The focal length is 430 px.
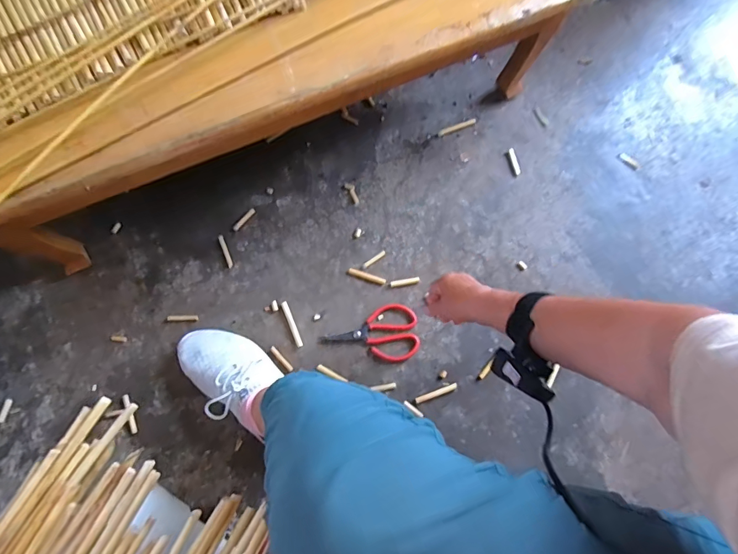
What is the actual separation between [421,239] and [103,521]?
592 millimetres

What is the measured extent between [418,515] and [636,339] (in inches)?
8.73

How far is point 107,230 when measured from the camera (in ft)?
2.41

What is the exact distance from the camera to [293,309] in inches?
28.41

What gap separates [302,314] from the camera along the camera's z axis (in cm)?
71.9

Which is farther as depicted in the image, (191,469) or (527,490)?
(191,469)

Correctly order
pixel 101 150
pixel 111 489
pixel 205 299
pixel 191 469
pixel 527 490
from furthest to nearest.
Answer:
1. pixel 205 299
2. pixel 191 469
3. pixel 101 150
4. pixel 111 489
5. pixel 527 490

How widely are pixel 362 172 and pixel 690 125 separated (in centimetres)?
69.5

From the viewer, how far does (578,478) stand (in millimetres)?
664

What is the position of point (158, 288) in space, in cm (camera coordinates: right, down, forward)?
(-35.3, 1.9, 71.9)

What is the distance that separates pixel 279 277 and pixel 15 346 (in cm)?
42.9

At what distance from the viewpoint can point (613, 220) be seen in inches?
31.60

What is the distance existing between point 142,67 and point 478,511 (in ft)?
1.99

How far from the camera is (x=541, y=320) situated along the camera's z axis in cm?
42.0

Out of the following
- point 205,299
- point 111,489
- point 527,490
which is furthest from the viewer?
point 205,299

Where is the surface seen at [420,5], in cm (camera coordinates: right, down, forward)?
(7.2, -38.4, 60.9)

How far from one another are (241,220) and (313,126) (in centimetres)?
23.4

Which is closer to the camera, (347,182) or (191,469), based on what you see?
(191,469)

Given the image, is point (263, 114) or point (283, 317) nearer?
point (263, 114)

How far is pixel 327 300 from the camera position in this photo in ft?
2.40

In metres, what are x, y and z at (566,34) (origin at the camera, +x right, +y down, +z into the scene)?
(0.425, -0.522, 0.924)

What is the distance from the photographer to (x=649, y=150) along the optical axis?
0.86 meters

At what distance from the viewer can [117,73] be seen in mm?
536
